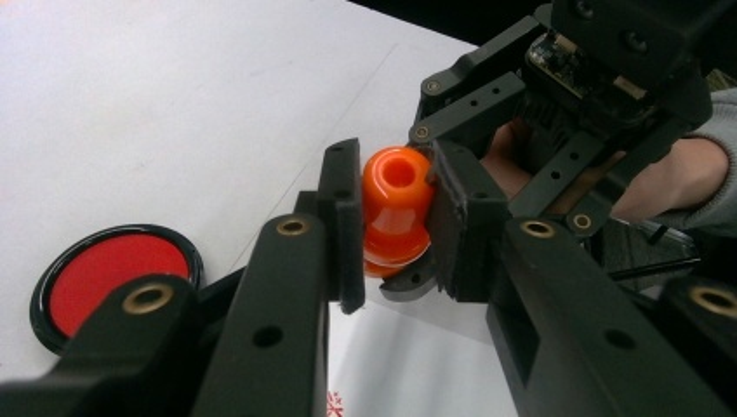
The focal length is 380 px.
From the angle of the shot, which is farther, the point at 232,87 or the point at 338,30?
the point at 338,30

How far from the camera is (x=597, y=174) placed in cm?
13.4

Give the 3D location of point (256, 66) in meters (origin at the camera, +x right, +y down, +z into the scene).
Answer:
(-0.096, -0.121, 0.320)

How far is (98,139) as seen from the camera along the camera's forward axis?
237mm

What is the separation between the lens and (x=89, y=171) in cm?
22.1

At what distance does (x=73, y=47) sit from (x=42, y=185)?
0.143m

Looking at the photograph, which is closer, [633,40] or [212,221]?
[633,40]

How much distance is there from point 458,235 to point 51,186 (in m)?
0.236

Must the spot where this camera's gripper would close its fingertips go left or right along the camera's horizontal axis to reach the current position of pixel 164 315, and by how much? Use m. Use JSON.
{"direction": "left", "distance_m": 0.034}

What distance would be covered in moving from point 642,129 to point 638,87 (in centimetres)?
2.0

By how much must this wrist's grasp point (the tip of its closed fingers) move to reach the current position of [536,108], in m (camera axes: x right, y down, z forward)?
(0.061, -0.034, 0.039)

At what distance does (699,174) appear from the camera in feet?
0.610

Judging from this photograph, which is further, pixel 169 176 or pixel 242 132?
pixel 242 132

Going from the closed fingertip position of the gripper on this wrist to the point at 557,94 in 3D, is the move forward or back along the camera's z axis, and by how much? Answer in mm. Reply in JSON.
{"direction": "forward", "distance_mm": 28}

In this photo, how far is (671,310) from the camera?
5.7 cm

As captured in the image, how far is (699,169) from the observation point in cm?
18.6

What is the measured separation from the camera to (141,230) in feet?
0.621

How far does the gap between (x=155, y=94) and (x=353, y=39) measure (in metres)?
0.200

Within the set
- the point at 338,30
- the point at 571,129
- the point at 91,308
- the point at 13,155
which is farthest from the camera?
the point at 338,30

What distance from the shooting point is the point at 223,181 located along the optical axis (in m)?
0.236

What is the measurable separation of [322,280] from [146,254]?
0.159 m

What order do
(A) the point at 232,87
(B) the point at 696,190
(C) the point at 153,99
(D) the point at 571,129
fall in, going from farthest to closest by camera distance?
(A) the point at 232,87, (C) the point at 153,99, (B) the point at 696,190, (D) the point at 571,129

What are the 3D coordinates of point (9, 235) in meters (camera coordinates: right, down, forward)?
(-0.180, 0.013, 0.188)

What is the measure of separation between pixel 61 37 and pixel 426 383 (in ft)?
1.191

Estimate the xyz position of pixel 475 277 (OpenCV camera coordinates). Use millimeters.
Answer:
(23, 15, 81)

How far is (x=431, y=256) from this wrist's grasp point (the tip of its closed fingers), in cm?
2.9

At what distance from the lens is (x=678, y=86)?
0.416 ft
